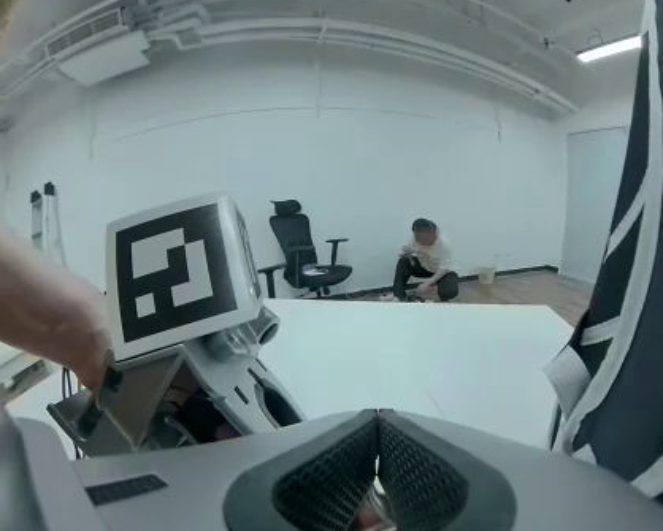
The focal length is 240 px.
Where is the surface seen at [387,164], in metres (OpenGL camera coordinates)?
(0.624, 1.203, -2.667)

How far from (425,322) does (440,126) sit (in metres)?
3.185

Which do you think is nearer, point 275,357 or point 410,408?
point 410,408

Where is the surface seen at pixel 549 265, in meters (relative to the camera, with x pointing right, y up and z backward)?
(3.898, 0.098, -3.238)

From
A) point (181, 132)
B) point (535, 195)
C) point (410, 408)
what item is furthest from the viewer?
point (535, 195)

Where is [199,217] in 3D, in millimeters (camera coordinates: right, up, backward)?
(-58, 21, -101)

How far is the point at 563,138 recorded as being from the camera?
282.6cm

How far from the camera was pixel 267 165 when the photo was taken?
8.208ft

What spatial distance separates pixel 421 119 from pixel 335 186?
138.7cm

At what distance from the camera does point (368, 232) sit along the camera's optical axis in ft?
9.155

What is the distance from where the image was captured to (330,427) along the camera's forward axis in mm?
83

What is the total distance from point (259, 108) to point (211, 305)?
2939mm

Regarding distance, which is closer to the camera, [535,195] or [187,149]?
[187,149]

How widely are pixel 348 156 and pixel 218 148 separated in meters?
1.392

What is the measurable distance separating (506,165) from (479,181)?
622 millimetres

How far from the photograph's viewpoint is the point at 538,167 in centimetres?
290.9

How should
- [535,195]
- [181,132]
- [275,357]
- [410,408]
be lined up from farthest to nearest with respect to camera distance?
[535,195] → [181,132] → [275,357] → [410,408]

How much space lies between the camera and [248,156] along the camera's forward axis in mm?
2457

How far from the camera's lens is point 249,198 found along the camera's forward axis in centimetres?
253.9

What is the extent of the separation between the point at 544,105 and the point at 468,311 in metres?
4.996

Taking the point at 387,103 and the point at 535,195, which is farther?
the point at 535,195

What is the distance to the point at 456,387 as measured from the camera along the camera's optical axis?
21.9 cm

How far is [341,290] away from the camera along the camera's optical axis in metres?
2.880
